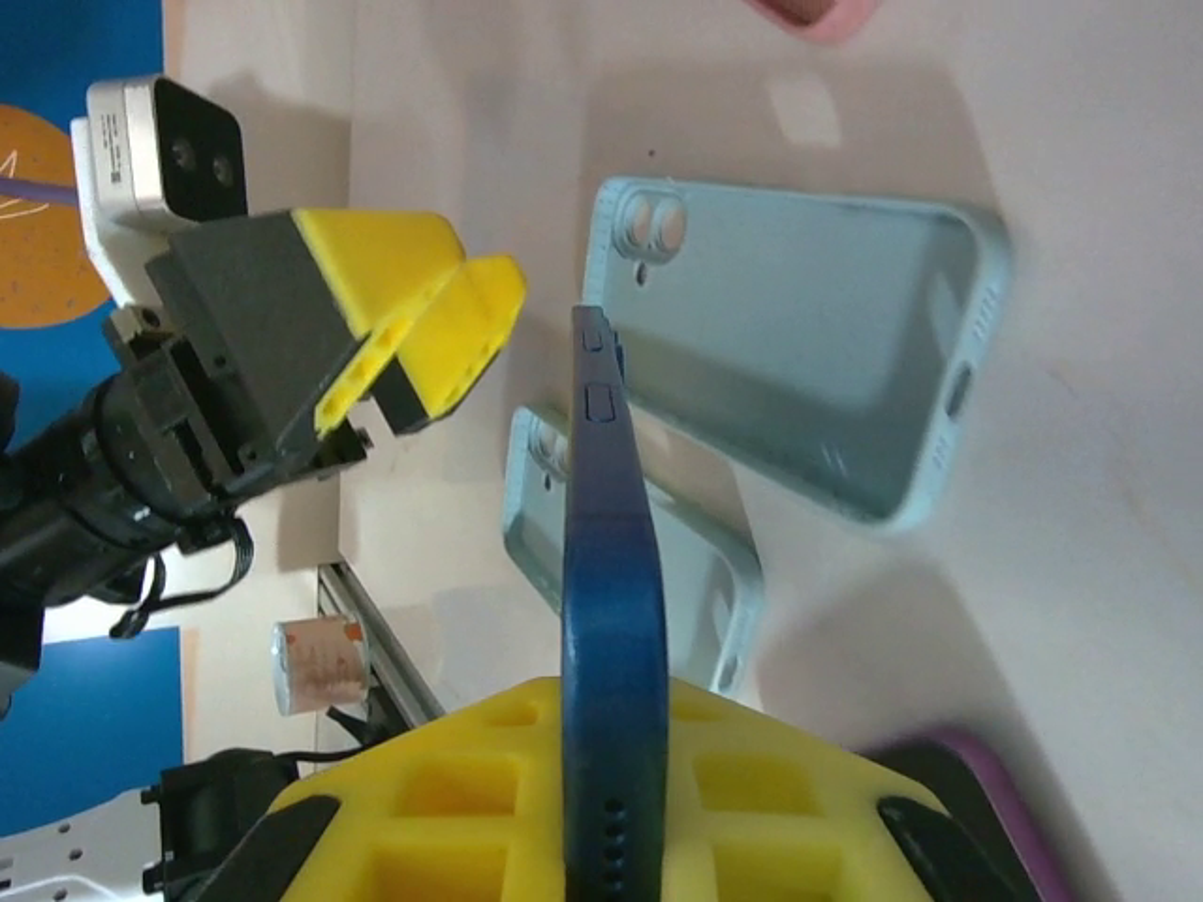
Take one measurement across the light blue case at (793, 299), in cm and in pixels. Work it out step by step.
True size ≈ 7.6 cm
Opposite edges: (776, 480), (804, 196)
Apparent size = √((804 − 776)² + (480 − 196)²) = 285 px
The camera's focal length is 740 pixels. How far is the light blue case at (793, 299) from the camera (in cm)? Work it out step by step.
Distance from the camera = focal length × true size / apparent size = 740 × 7.6 / 285 = 19.7 cm
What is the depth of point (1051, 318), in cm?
14.2
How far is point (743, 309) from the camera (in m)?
0.216
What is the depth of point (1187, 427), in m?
0.124
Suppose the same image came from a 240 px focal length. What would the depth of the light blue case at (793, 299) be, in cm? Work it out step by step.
Distance from the camera = focal length × true size / apparent size = 240 × 7.6 / 285 = 6.4 cm
